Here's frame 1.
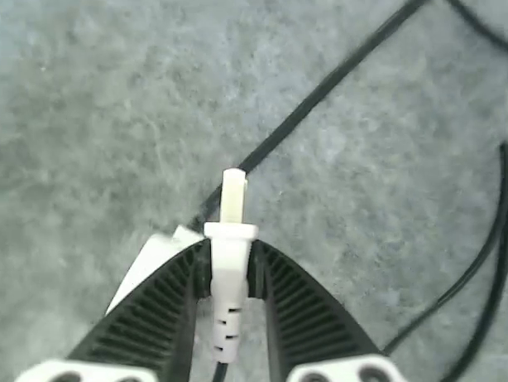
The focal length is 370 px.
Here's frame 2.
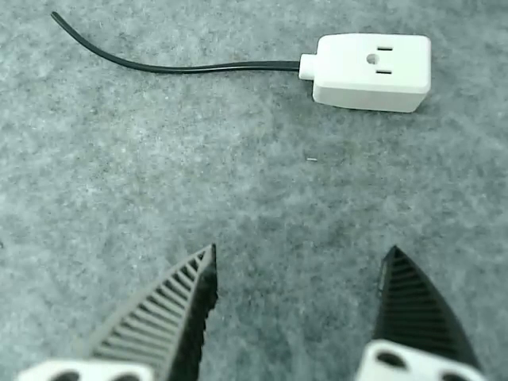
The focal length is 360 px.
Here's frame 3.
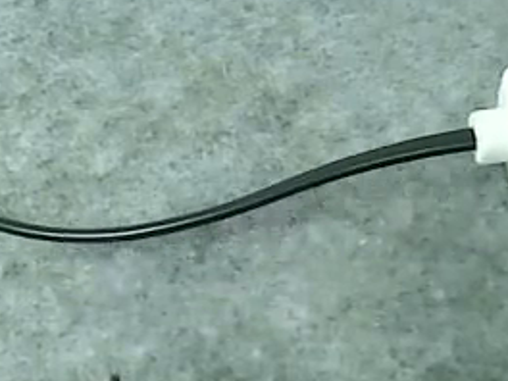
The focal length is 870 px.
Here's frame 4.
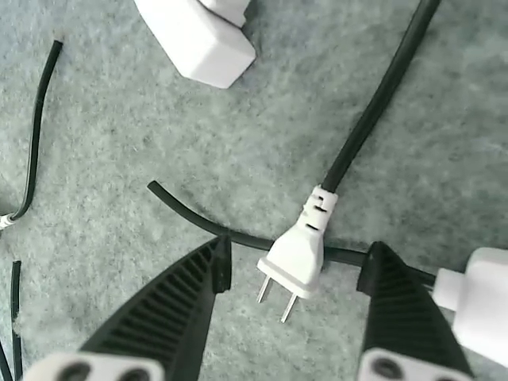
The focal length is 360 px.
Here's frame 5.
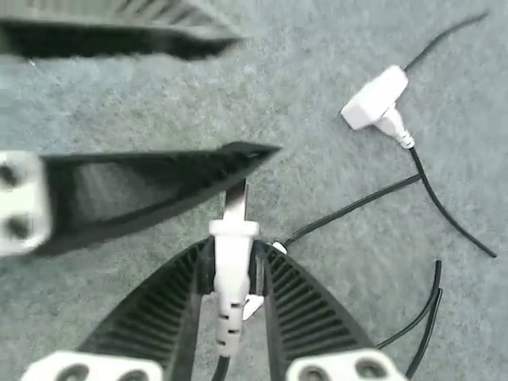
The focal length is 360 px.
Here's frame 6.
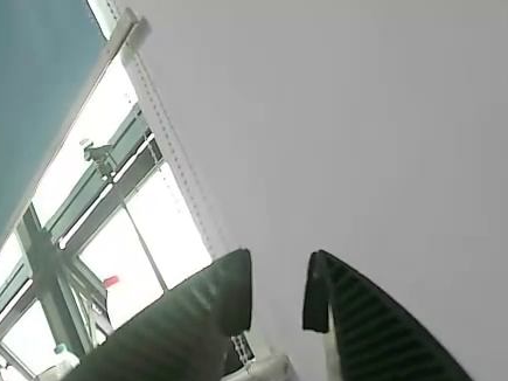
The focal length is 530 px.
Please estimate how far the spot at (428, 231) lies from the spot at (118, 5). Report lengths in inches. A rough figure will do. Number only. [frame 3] 4
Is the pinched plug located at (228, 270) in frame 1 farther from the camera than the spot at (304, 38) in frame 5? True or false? false
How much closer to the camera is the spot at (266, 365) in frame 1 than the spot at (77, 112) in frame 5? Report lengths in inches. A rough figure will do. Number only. 3
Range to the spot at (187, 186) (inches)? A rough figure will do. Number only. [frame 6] 32
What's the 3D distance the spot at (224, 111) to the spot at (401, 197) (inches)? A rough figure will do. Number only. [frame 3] 2
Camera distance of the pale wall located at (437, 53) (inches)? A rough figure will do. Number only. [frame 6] 19
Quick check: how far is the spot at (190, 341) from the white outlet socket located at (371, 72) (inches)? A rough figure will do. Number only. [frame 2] 5
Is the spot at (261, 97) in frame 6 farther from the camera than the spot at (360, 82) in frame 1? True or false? true
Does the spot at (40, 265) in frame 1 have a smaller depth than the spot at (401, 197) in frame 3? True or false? true
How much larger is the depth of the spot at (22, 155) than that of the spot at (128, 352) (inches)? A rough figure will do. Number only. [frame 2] 3
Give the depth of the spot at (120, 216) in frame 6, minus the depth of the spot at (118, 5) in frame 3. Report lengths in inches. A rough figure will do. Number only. 42
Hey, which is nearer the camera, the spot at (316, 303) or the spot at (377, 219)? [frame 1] spot at (316, 303)
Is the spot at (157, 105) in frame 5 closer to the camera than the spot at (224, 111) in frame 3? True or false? false
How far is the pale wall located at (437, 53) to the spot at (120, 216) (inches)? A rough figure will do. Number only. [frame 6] 39
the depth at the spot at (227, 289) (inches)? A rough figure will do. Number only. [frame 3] 7
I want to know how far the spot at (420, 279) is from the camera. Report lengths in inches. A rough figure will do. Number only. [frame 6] 21
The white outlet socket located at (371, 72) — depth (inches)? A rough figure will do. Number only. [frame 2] 6
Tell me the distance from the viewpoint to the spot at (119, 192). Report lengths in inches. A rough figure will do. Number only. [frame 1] 6
